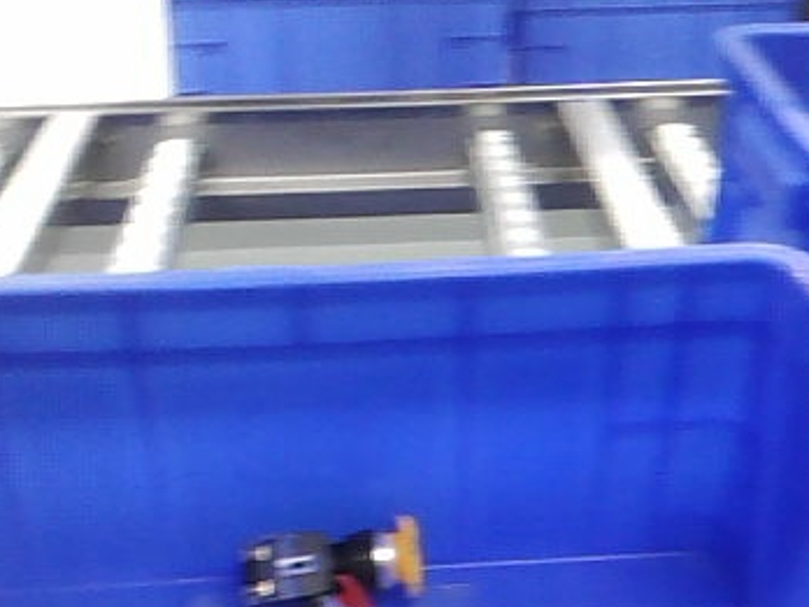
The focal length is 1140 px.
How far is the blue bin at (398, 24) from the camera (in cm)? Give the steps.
Physical size ≈ 36.0 cm
Opposite edges: (172, 34), (504, 25)
Size in pixels = √((504 − 172)² + (34 − 25)²) = 332 px
Depth = focal length × physical size / size in pixels = 1140 × 36.0 / 332 = 123.6 cm
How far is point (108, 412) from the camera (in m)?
0.477
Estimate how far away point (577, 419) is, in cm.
49.0
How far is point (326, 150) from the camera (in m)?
1.012
